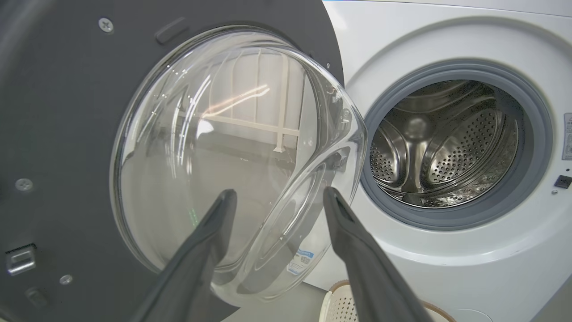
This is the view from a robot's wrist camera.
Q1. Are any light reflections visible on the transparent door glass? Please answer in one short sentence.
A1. Yes, bright reflections are visible on the glass.

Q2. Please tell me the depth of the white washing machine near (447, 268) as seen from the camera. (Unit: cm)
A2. 45.1 cm, roughly.

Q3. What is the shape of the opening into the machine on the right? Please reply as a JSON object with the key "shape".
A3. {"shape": "round"}

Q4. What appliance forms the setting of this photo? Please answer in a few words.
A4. An open front-loading washing machine

